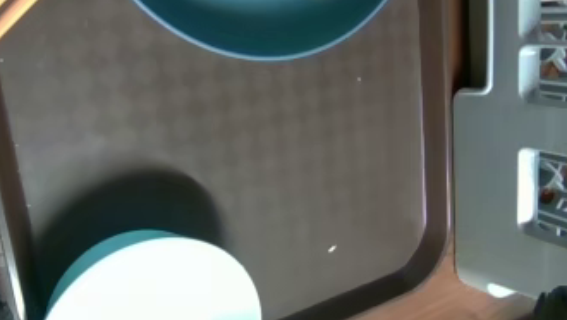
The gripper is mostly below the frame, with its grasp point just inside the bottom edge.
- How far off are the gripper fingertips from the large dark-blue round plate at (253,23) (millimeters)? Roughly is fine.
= 241
